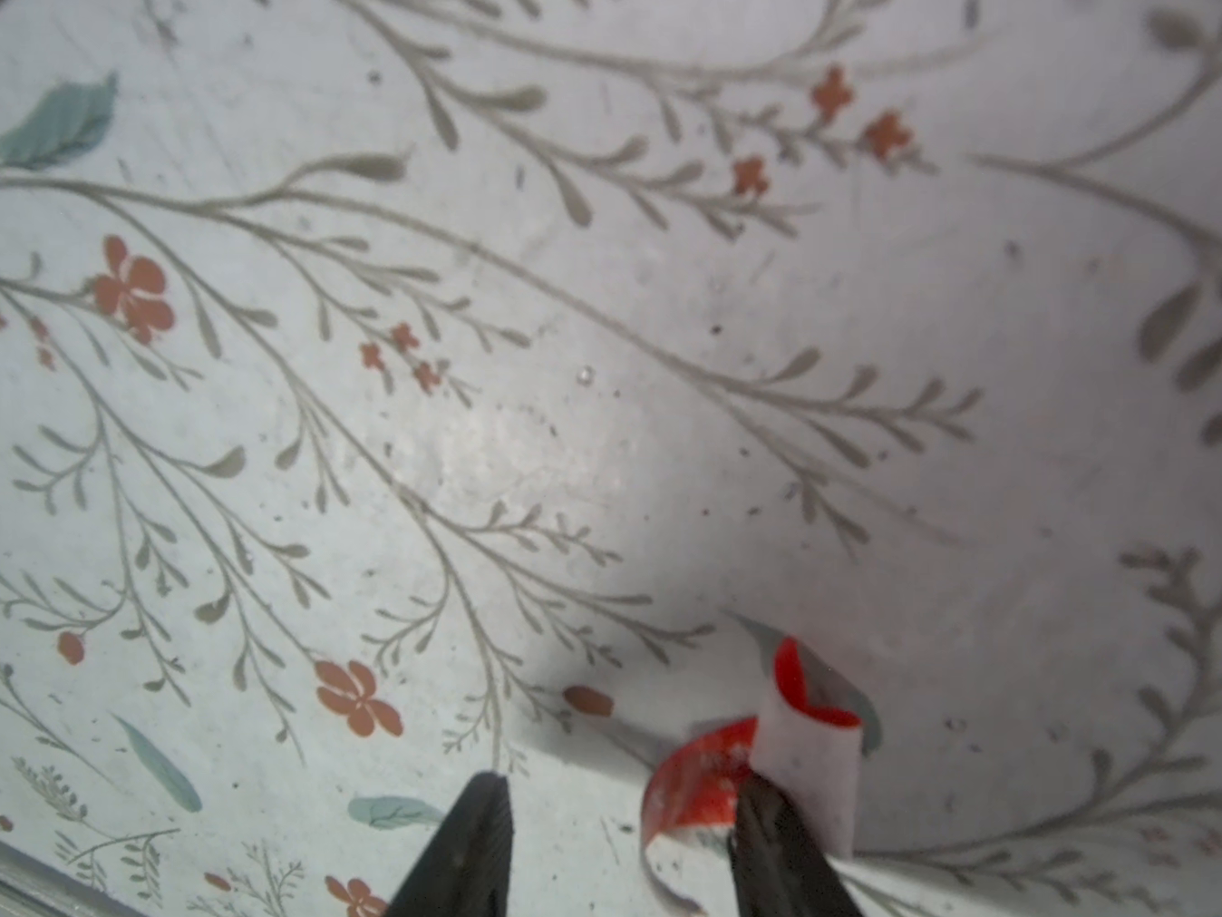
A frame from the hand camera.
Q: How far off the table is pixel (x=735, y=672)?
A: ~0.0cm.
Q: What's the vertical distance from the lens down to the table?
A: ~7.2cm.
